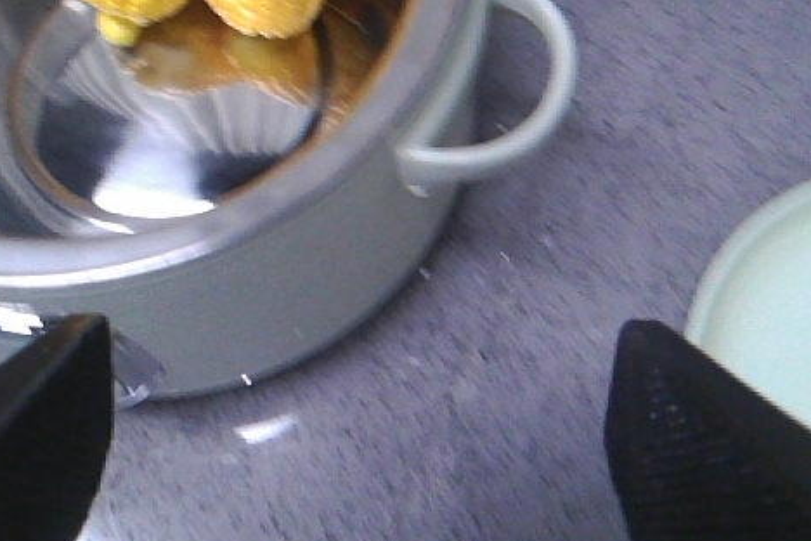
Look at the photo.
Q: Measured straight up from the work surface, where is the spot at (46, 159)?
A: Its height is 4.7 cm.
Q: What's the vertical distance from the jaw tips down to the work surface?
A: I'd estimate 21.7 cm.
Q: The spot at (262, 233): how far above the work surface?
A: Its height is 12.9 cm.
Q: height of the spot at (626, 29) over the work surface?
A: Its height is 0.0 cm.
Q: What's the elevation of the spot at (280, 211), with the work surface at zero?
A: Its height is 13.2 cm.
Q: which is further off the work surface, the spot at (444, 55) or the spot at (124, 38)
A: The spot at (444, 55) is higher.
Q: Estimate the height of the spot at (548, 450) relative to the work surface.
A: It's 0.0 cm up.
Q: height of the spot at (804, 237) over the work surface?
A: It's 1.9 cm up.
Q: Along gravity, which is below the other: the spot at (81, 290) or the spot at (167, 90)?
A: The spot at (167, 90) is lower.
